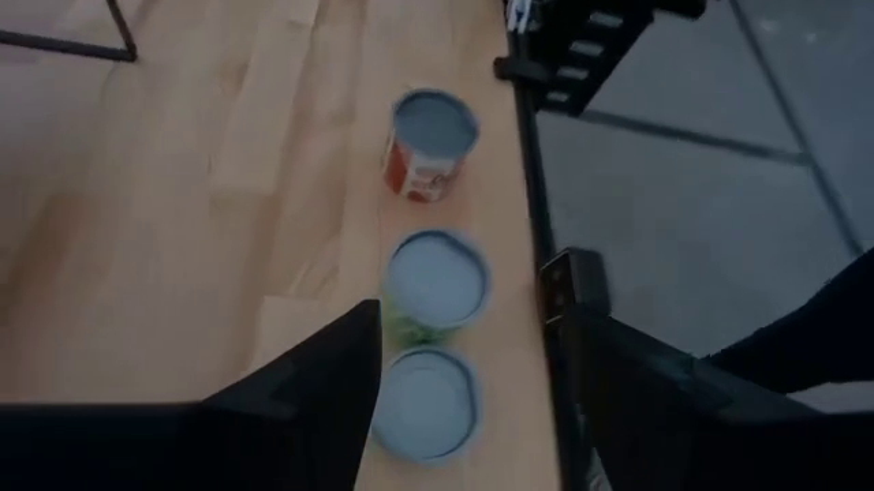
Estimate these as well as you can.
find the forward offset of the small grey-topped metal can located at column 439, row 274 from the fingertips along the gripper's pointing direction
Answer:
14.9 centimeters
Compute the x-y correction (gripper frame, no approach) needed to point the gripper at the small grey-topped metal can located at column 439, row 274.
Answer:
left 1.1 centimeters, then down 5.0 centimeters
